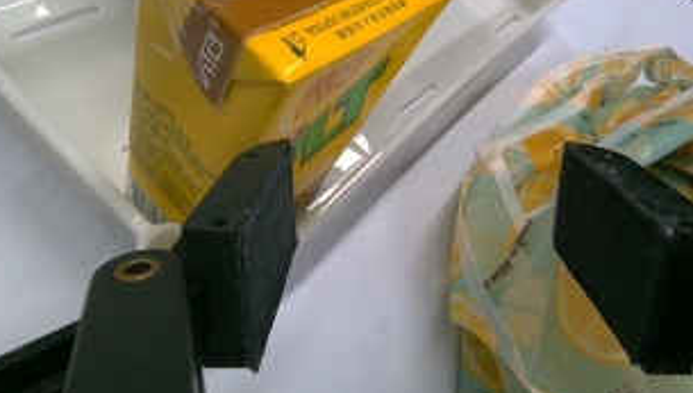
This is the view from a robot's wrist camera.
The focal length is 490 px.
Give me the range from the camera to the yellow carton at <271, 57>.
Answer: 92 millimetres
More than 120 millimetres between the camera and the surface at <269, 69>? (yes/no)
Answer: no
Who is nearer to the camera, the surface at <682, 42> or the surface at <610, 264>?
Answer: the surface at <610, 264>
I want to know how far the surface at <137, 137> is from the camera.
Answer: 140 millimetres
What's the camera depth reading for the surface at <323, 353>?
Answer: 182 millimetres
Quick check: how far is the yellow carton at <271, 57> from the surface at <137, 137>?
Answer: 66 millimetres
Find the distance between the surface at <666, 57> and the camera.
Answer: 290 millimetres
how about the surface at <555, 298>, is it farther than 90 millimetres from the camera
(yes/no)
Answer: yes
